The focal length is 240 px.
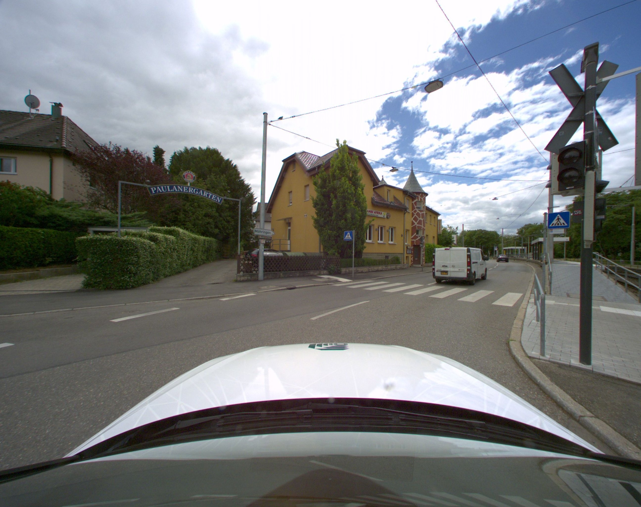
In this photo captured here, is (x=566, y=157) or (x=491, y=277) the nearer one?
(x=566, y=157)

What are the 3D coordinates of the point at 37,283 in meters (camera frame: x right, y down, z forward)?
(-11.50, 1.22, 9.59)

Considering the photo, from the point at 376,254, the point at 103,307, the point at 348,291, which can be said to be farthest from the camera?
the point at 376,254

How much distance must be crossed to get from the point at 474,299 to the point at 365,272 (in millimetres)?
10567

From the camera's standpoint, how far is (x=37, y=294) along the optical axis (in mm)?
7722

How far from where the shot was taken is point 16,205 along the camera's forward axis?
31.5 ft

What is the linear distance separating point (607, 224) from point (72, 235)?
72.6m

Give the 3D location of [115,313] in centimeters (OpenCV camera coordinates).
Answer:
(-540, 156, 617)

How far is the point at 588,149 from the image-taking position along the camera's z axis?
2.69m

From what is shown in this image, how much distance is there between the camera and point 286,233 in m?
23.2

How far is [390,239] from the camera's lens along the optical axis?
23638 millimetres

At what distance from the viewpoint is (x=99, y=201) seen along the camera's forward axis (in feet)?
51.8

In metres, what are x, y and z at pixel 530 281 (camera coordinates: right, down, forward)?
(11.77, 1.64, 13.77)

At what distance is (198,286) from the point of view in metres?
10.4

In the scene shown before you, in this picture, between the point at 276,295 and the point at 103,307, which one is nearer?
the point at 103,307

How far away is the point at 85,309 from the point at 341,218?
13006mm

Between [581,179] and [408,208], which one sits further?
[408,208]

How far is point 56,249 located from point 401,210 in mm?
24114

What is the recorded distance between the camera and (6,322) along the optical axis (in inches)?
208

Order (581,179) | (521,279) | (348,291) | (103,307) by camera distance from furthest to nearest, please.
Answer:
(521,279) → (348,291) → (103,307) → (581,179)

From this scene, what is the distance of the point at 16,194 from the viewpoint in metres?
9.68

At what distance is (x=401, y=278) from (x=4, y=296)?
56.2 feet

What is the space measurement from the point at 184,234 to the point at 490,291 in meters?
16.2
